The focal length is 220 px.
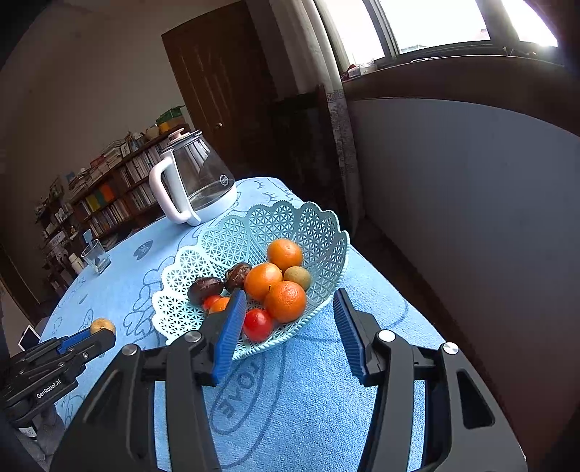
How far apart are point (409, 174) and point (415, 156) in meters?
0.09

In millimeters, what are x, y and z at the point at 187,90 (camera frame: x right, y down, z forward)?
(-882, -1301, 1511)

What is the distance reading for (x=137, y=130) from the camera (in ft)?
5.05

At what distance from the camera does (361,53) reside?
30.96 inches

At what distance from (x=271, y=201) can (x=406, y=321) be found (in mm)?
326

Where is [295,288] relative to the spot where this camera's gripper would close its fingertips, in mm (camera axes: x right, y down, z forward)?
(6, 8, 63)

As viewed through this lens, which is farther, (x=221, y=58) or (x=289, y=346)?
(x=221, y=58)

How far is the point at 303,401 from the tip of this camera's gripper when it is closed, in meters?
0.08

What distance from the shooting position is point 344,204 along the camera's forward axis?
1236 millimetres

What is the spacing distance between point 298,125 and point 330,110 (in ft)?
1.01

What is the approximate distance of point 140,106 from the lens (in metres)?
1.45

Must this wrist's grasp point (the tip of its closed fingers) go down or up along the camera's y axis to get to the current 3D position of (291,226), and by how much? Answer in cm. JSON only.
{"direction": "up", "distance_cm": 5.1}

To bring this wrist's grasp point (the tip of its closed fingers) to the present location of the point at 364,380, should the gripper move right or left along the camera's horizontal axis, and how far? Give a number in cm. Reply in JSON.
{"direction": "right", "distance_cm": 2.5}

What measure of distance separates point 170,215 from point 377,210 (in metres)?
1.02

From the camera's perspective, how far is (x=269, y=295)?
19.2 centimetres

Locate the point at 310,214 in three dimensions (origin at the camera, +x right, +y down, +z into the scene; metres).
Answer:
(0.027, -0.028, 0.262)

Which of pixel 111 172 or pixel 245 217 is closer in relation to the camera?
pixel 245 217

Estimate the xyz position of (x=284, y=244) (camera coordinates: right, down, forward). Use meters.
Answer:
(-0.004, 0.007, 0.244)

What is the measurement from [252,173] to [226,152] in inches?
12.65

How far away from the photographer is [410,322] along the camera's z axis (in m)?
0.16

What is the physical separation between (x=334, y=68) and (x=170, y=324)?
1.16 meters

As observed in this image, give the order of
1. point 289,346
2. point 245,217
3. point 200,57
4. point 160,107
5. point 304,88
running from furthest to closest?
point 160,107
point 200,57
point 304,88
point 245,217
point 289,346

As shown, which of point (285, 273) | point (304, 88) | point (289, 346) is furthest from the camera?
point (304, 88)

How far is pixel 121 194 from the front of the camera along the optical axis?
1.70 m

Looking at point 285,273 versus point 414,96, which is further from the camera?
point 414,96

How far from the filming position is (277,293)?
18.9cm

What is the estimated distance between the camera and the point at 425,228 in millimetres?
720
